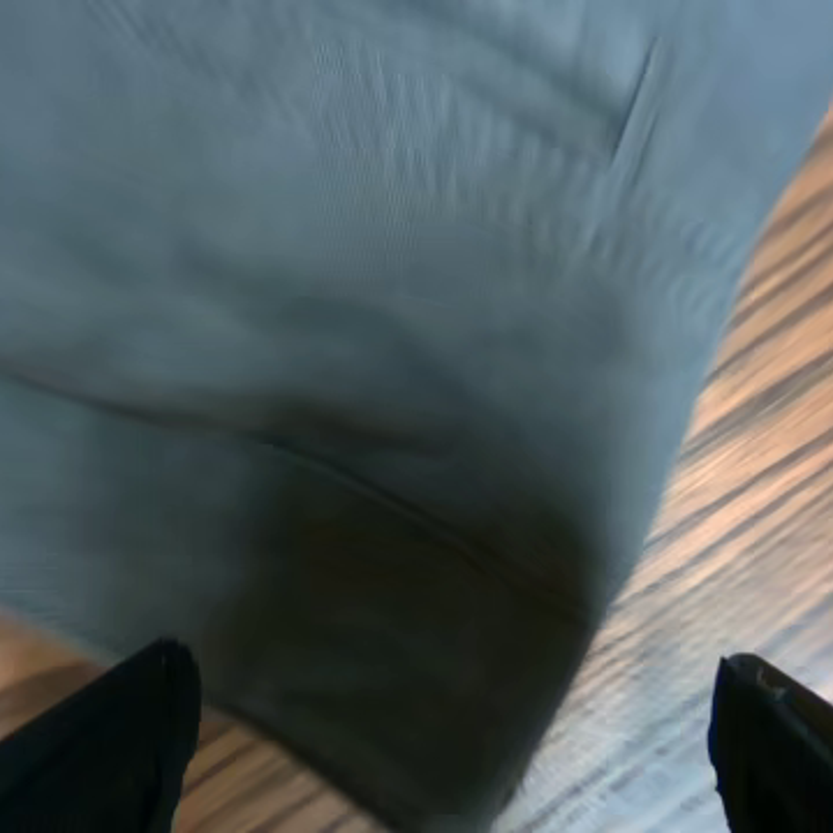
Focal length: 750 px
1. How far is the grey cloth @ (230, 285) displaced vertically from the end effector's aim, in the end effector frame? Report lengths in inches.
1.6 inches up
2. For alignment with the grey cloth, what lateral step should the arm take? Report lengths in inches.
1.4 inches left
